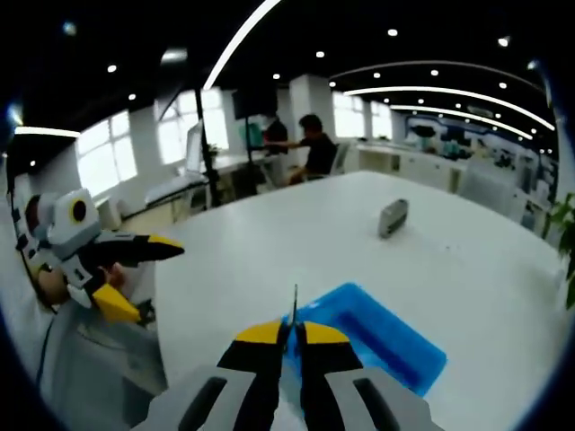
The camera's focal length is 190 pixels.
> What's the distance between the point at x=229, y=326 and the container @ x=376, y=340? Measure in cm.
About 20.7 cm
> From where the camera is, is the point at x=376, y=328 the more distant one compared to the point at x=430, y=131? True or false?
False
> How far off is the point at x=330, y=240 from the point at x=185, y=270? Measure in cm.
About 33.5 cm
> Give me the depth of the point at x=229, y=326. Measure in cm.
About 24.5 cm
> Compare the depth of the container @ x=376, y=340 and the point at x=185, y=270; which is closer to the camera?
The container @ x=376, y=340
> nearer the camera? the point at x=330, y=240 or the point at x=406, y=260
The point at x=406, y=260
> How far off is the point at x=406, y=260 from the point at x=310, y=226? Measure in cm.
About 25.7 cm
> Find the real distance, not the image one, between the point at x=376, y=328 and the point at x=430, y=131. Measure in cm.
About 528.2 cm
